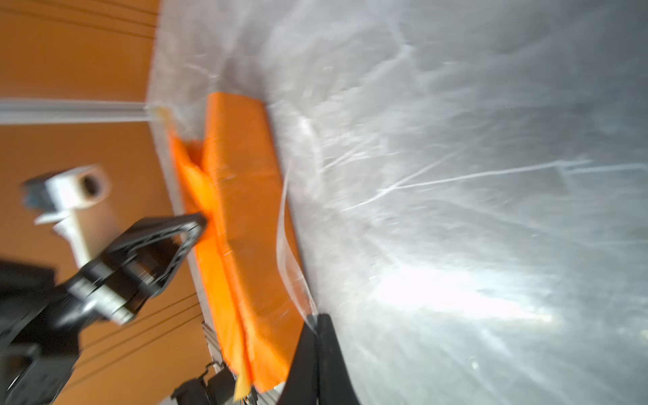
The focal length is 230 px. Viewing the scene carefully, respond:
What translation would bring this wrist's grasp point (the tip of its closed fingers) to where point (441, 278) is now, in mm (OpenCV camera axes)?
(81, -1, 54)

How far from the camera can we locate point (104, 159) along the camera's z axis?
70.9 cm

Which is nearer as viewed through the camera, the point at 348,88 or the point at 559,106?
the point at 559,106

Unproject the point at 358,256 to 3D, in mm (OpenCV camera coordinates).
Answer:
(36, 48, 198)

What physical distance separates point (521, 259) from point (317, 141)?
15.8cm

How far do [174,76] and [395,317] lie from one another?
21.81 inches

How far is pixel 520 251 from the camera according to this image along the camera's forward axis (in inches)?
4.58

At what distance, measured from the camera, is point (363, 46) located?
0.508 ft

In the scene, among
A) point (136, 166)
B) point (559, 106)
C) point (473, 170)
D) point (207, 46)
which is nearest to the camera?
point (559, 106)

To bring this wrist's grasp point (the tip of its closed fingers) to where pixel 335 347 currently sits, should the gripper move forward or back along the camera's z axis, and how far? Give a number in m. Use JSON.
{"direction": "back", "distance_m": 0.021}

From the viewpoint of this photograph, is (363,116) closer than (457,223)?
No

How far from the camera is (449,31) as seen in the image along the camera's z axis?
4.68 inches

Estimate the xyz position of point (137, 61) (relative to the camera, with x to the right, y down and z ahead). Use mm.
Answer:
(-466, -329, 590)

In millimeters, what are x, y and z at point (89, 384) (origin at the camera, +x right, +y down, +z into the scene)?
(-639, 492, 638)

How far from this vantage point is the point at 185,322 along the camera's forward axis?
2.623 ft

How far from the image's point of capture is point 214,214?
22.2 cm

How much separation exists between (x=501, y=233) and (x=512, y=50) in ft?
0.272

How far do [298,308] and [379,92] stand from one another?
20.7 centimetres

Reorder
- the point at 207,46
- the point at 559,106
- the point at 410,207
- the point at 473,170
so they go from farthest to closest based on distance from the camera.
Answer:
the point at 207,46 > the point at 410,207 > the point at 473,170 > the point at 559,106

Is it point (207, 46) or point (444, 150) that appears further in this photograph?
point (207, 46)

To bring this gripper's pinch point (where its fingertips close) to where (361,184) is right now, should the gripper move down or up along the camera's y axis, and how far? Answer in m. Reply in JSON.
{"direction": "up", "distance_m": 0.060}

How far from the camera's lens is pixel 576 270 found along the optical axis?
0.339 feet

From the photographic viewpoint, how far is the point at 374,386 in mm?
219

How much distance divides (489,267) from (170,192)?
0.849 meters

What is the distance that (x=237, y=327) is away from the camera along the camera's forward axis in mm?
222

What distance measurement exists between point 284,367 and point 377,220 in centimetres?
15.9

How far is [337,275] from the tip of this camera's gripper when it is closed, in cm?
13.2
